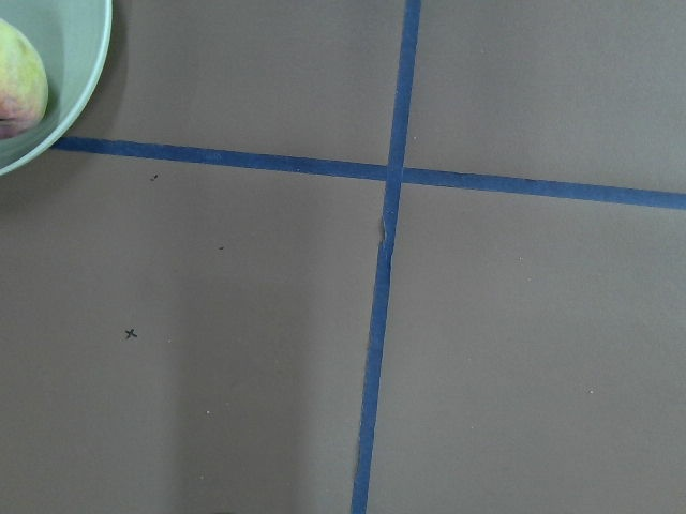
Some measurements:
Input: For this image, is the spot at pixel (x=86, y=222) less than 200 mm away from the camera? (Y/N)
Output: N
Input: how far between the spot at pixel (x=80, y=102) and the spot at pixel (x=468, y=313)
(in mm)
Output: 287
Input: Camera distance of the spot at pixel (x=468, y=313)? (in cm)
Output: 33.8
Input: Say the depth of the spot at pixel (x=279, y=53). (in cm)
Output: 33.8
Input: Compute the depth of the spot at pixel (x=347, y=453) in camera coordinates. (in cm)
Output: 34.3
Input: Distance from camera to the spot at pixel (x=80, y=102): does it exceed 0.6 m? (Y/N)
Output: N
